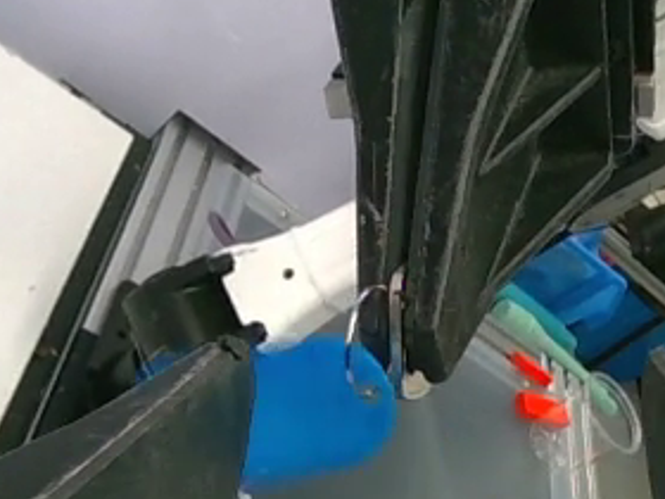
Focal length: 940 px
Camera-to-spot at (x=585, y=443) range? 101.6 cm
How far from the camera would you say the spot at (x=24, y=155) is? 72.8 cm
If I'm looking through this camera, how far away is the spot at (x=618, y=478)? 108.5 cm
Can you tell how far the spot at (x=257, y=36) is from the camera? 79.1 cm
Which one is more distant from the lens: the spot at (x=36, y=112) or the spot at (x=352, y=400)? The spot at (x=36, y=112)
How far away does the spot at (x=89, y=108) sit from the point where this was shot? 79.9 cm
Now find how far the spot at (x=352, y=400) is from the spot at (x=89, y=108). 69.1 cm
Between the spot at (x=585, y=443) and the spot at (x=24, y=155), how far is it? 64.9 cm
